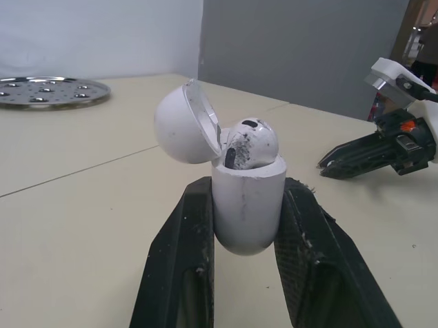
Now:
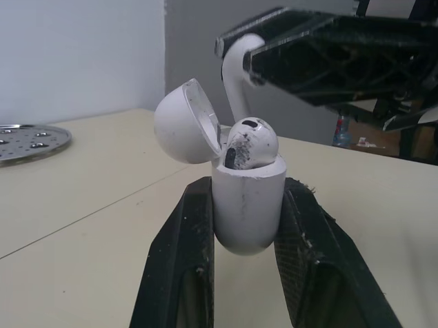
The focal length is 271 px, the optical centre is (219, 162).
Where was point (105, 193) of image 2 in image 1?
[143, 143]
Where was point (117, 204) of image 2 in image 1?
[154, 153]
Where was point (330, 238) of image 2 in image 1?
on the gripper
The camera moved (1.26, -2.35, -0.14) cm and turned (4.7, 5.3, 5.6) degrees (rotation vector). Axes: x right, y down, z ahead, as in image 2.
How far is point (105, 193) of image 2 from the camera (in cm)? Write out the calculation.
In image 1: (143, 143)
Lens distortion: small
With the camera's turn undone = (143, 143) rotated by (-4.7, -5.3, -5.6) degrees = (115, 174)
Disparity in y = 174 - 193 = -19 px
Pixels from centre = 174 - 162 = 12 px
Depth = (focal length * move down - pixels from centre * move ahead) / disparity = (271 * (-2.35) - 12 * (-0.14)) / (-19) = (-636.85 - (-1.68)) / (-19) = -635.17 / (-19) = 33.4 cm
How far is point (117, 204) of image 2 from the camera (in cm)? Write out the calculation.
In image 1: (154, 153)
Lens distortion: small
With the camera's turn undone = (154, 153) rotated by (-4.7, -5.3, -5.6) degrees = (127, 183)
Disparity in y = 183 - 204 = -21 px
Pixels from centre = 183 - 162 = 21 px
Depth = (focal length * move down - pixels from centre * move ahead) / disparity = (271 * (-2.35) - 21 * (-0.14)) / (-21) = (-636.85 - (-2.94)) / (-21) = -633.91 / (-21) = 30.2 cm
